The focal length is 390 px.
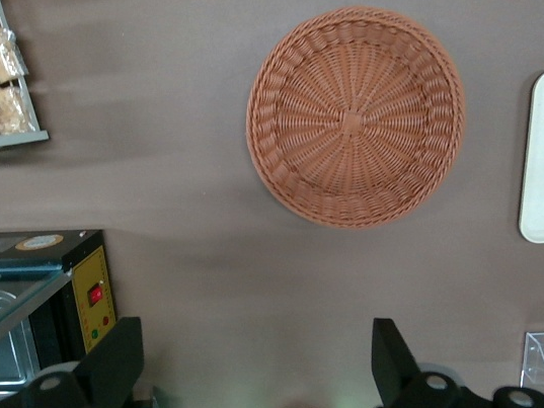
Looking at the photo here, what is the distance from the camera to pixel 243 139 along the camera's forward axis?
594 millimetres

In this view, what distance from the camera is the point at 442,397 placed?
3.81 inches

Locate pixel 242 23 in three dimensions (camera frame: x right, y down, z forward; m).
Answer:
(-0.041, -0.254, 0.551)

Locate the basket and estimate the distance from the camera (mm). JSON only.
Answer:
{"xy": [356, 117], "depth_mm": 567}

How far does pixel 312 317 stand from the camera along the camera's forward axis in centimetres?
66.6

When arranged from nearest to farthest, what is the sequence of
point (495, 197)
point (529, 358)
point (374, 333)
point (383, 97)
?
point (374, 333) < point (383, 97) < point (495, 197) < point (529, 358)

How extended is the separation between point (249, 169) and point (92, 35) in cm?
29.4

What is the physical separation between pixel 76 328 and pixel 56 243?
12.5 cm

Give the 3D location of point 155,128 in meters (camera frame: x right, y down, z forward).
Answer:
(-0.175, -0.114, 0.597)

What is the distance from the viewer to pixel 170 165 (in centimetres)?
61.1

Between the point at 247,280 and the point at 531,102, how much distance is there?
0.513 metres

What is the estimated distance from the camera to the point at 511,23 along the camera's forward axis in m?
0.531

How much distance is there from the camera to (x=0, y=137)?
534 mm

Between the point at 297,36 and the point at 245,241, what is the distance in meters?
0.316

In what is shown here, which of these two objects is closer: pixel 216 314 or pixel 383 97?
pixel 383 97

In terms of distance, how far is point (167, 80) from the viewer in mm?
578

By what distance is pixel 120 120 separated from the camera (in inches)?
23.52

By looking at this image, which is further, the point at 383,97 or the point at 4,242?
the point at 4,242
